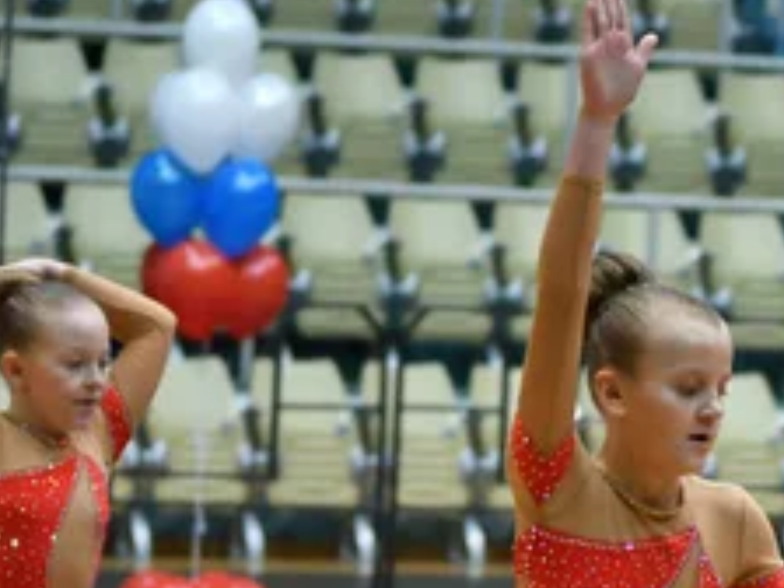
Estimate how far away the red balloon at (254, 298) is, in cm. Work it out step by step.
Edge pixels: (264, 245), (252, 337)
Actual span ≈ 38.2 cm
Apparent span = √((264 − 252)² + (337 − 245)²) = 93 px
Focal length ≈ 3840 px
Depth = focal length × actual span / apparent span = 3840 × 38.2 / 93 = 1577.3 cm
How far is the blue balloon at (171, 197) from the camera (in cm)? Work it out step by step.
Edge pixels: (166, 150), (167, 246)
Actual span ≈ 38.6 cm
Apparent span = √((167 − 166)² + (246 − 150)²) = 96 px
Depth = focal length × actual span / apparent span = 3840 × 38.6 / 96 = 1544.0 cm
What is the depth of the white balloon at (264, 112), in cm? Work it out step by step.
Edge pixels: (267, 71), (267, 163)
Actual span ≈ 38.0 cm
Apparent span = 163 − 71 = 92 px
Depth = focal length × actual span / apparent span = 3840 × 38.0 / 92 = 1586.1 cm
